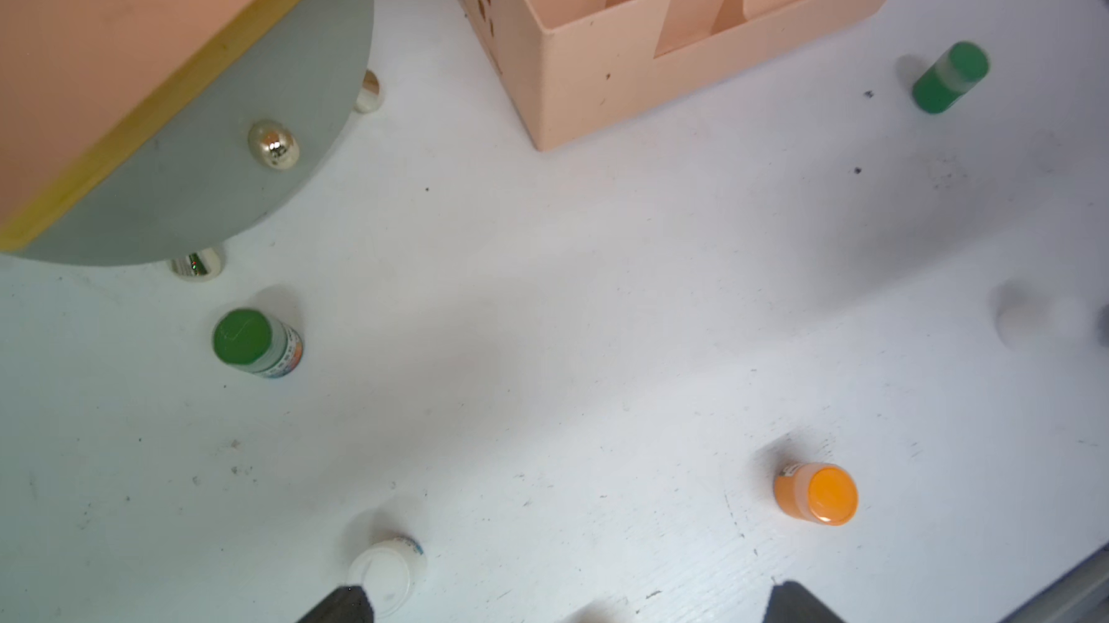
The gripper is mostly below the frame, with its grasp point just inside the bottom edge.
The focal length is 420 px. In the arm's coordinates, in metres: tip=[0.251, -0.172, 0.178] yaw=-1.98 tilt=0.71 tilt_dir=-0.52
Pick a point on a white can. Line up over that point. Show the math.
White can: at (388, 571)
Where the gripper would land: (545, 521)
Offset right in the image: about -0.084 m
Offset up in the image: about -0.020 m
Image right, in the arm's axes = (cos(yaw), sin(yaw)) = (cos(-1.98), sin(-1.98)) = (-0.398, -0.917)
Image up, in the arm's axes = (-sin(yaw), cos(yaw)) = (0.917, -0.398)
Move = offset right * image right + offset up * image up = -0.084 * (-0.398, -0.917) + (-0.020) * (0.917, -0.398) = (0.015, 0.085) m
Goal = tip + move = (0.251, -0.172) + (0.015, 0.085) = (0.266, -0.087) m
Distance to move = sqrt(0.015^2 + 0.085^2) = 0.086 m
Already lined up (within 0.02 m)? 0.086 >= 0.02, so no
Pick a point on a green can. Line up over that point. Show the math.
Green can: at (254, 341)
Where the gripper would land: (545, 521)
Offset right in the image: about -0.163 m
Offset up in the image: about 0.094 m
Image right, in the arm's axes = (cos(yaw), sin(yaw)) = (cos(-1.98), sin(-1.98)) = (-0.398, -0.917)
Image up, in the arm's axes = (-sin(yaw), cos(yaw)) = (0.917, -0.398)
Move = offset right * image right + offset up * image up = -0.163 * (-0.398, -0.917) + 0.094 * (0.917, -0.398) = (0.151, 0.112) m
Goal = tip + move = (0.251, -0.172) + (0.151, 0.112) = (0.402, -0.060) m
Distance to move = sqrt(0.151^2 + 0.112^2) = 0.188 m
Already lined up (within 0.02 m)? 0.188 >= 0.02, so no
